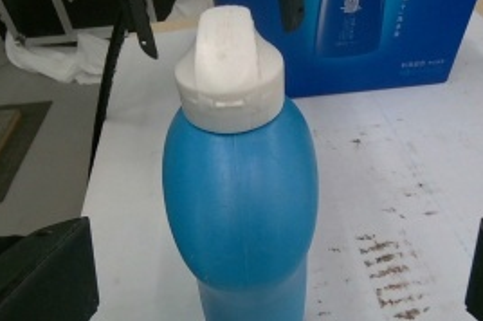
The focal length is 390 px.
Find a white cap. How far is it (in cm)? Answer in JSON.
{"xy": [229, 69], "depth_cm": 10.5}
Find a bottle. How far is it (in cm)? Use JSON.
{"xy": [238, 150], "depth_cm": 11.5}
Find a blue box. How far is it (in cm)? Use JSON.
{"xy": [373, 40], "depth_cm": 38.7}
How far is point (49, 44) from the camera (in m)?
1.852
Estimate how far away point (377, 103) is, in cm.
41.5
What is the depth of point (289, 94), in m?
0.429
